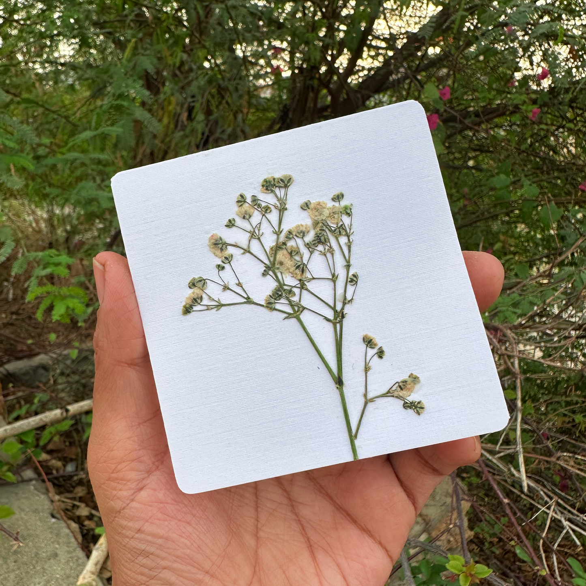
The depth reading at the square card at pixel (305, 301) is 23.9 cm.
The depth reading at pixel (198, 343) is 23.7 cm.
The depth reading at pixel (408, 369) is 23.6 cm.
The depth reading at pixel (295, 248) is 23.9 cm.
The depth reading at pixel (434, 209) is 23.7 cm.
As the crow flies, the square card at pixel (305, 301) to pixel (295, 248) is 1.6 cm.
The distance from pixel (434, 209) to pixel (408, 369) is 4.8 cm.
